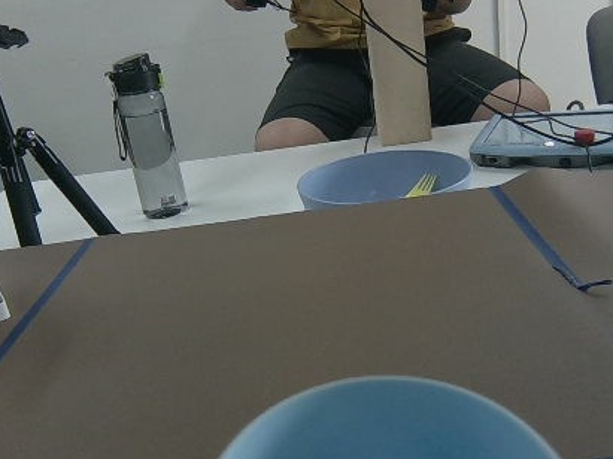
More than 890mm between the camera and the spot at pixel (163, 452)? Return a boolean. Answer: False
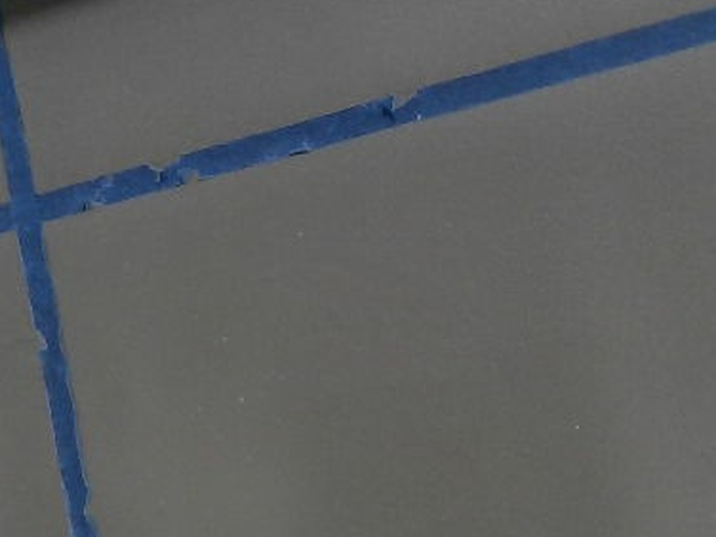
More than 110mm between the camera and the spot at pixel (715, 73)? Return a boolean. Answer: True
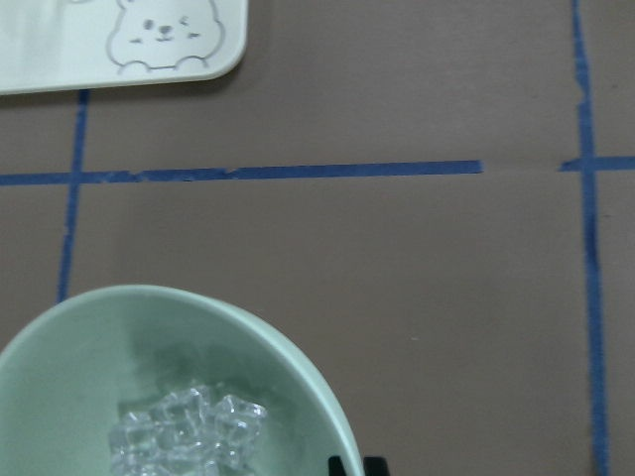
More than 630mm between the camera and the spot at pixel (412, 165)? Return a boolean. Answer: False
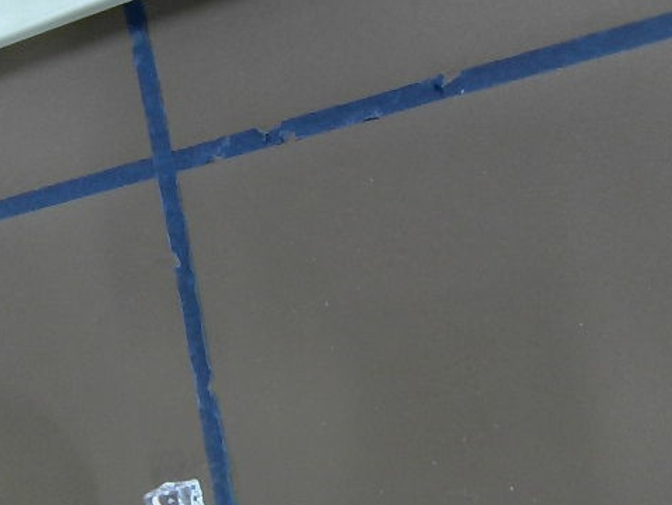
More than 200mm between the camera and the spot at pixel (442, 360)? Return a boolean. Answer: True
